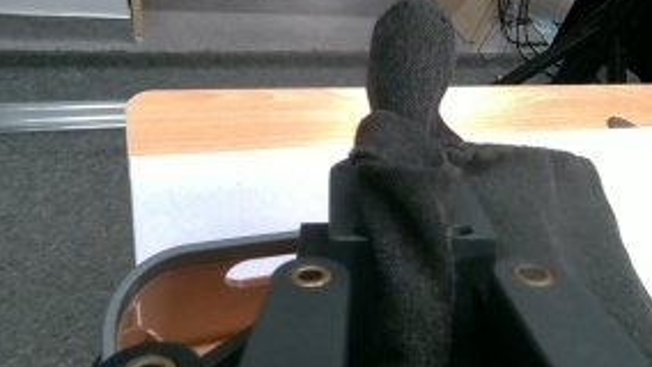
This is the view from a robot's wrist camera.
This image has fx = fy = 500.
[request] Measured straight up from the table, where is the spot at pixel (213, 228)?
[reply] 0.0 inches
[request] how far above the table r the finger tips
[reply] 8.0 inches
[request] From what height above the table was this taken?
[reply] 11.2 inches
